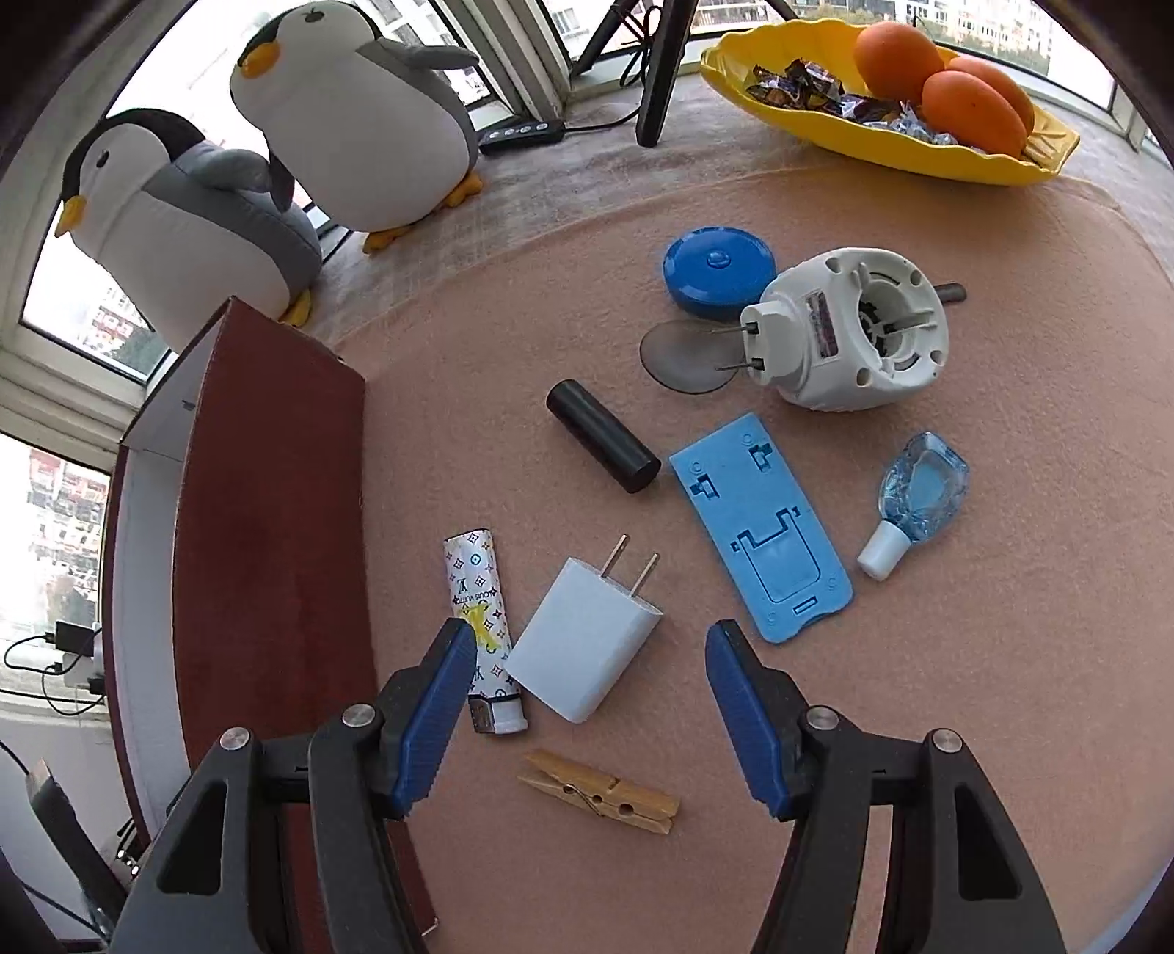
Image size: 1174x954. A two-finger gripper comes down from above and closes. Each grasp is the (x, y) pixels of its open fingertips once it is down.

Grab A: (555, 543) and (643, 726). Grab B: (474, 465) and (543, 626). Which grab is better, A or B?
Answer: A

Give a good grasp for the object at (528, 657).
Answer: [[531, 597], [653, 687]]

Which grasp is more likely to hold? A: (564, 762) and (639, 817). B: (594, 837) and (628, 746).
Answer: B

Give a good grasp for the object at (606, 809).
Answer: [[588, 826], [615, 750]]

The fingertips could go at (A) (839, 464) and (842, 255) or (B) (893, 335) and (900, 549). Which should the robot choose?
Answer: A

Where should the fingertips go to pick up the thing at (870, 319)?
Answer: [[776, 263], [922, 440]]

